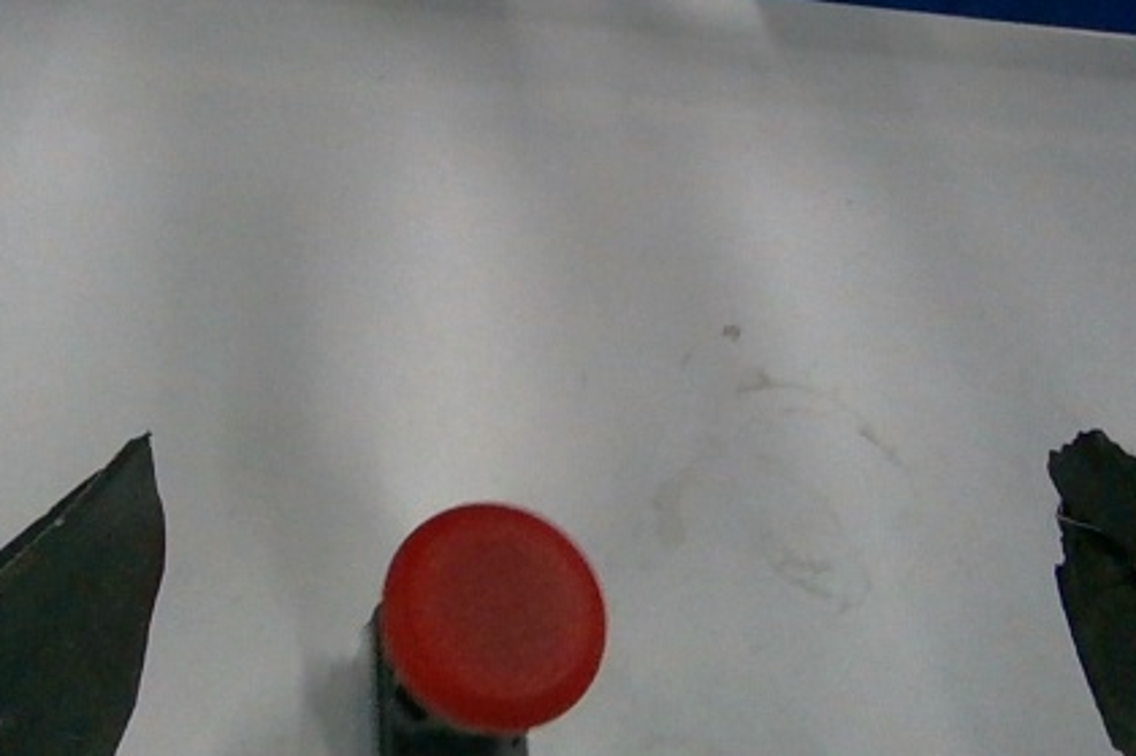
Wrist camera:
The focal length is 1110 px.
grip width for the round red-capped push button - 3.7 centimetres.
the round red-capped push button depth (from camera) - 18.1 centimetres.
